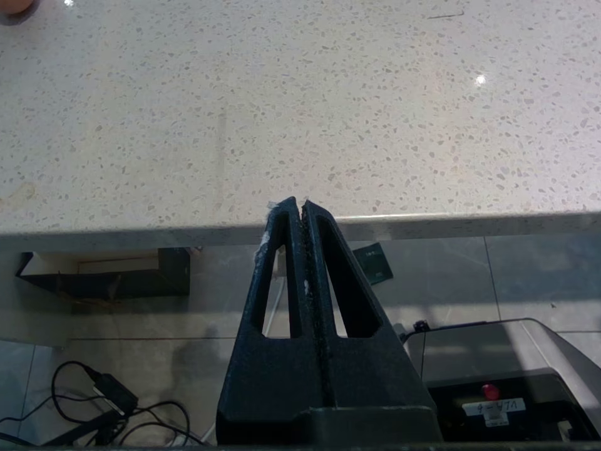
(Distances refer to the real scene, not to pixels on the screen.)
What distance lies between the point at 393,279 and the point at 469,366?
13.32 inches

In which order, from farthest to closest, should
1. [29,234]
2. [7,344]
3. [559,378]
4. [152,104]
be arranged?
[7,344] → [559,378] → [152,104] → [29,234]

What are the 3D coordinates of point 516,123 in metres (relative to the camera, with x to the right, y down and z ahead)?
(0.135, -0.064, 0.267)

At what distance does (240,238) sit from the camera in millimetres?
259

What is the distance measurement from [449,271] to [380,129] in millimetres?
943

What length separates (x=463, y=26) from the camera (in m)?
0.296

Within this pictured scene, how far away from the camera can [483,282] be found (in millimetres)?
1114

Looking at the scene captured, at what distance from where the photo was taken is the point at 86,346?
103.9cm

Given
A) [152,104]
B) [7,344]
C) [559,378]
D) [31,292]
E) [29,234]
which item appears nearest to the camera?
[29,234]

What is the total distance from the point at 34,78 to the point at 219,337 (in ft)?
2.871

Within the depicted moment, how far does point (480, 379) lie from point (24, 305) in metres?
0.984

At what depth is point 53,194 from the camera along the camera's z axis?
0.251 meters

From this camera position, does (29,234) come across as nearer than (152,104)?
Yes

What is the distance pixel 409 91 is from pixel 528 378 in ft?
2.423

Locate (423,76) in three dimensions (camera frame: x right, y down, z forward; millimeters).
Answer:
(82, -100, 280)

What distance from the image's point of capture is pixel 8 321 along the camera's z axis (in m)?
0.815

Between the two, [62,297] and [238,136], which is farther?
[62,297]

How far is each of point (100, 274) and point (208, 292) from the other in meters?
0.313

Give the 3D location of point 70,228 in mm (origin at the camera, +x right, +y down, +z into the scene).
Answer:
(-147, 2, 244)

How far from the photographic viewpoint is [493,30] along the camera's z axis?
0.294 m

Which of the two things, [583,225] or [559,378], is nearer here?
[583,225]

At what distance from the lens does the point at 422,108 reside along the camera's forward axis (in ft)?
0.890

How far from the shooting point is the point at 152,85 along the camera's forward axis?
28.0 centimetres
